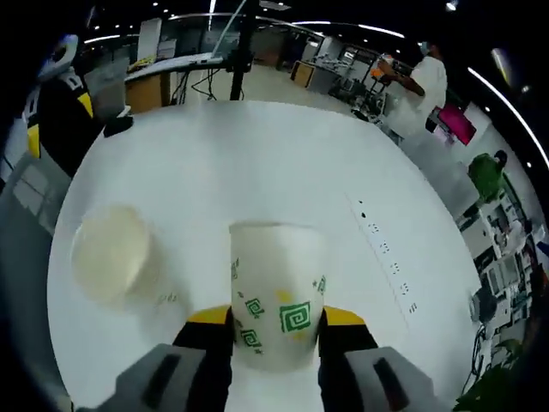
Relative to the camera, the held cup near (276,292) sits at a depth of 3.1 inches.
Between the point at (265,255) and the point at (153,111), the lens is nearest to the point at (265,255).
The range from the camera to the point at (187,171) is 11.2 inches.
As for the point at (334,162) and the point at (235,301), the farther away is the point at (334,162).
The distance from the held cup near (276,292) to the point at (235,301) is 1.0 inches.
